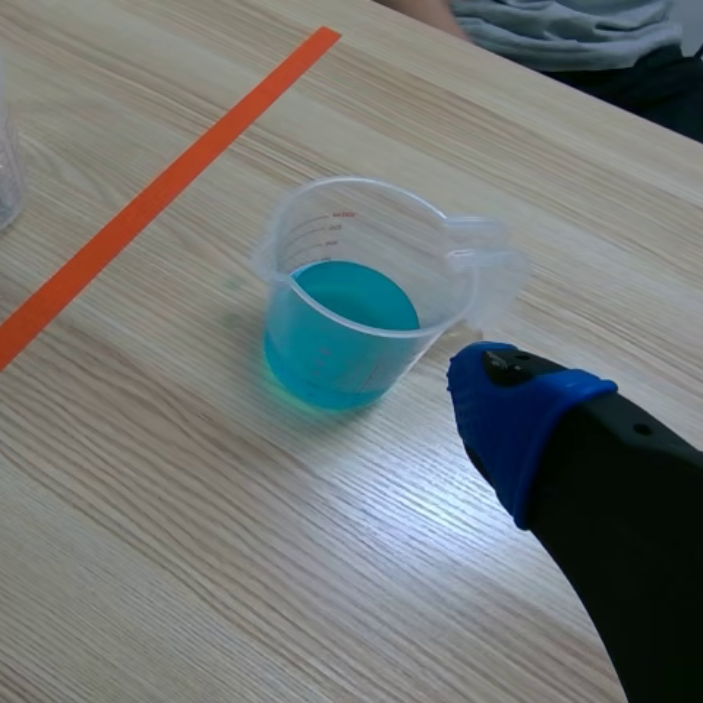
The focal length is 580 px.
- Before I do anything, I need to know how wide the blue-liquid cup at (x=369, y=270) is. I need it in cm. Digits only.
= 10.7
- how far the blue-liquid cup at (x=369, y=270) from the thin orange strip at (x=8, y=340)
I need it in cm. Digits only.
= 19.8
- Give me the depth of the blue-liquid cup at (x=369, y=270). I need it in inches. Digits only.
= 12.1
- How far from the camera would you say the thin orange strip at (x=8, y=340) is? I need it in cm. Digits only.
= 30.8
